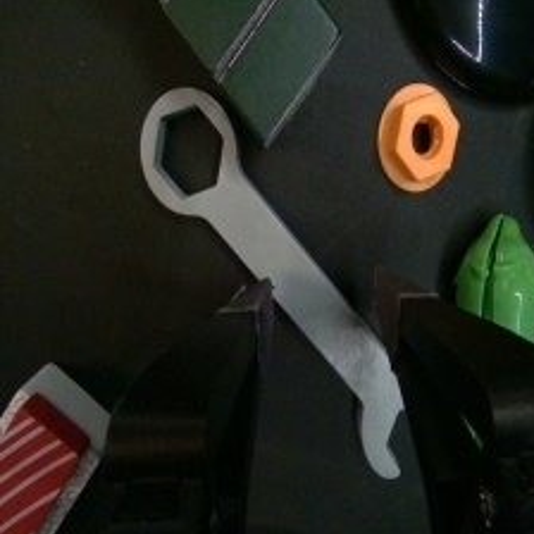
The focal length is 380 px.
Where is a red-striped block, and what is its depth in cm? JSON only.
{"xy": [41, 449], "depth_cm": 13.5}
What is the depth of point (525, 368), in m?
0.078
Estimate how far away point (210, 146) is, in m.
0.160
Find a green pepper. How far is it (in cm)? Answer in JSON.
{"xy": [499, 280], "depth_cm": 15.5}
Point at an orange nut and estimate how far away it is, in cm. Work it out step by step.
Position in the image: (418, 129)
Edge pixels: (381, 130), (453, 144)
Span in the image = sqrt((453 - 381)^2 + (144 - 130)^2) = 73 px
True span: about 3.1 cm
Distance = focal length * true span / span in the image = 380 * 3.1 / 73 = 16.1 cm
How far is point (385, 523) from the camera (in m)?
0.185
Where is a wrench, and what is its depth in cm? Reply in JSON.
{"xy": [234, 206], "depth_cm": 15.8}
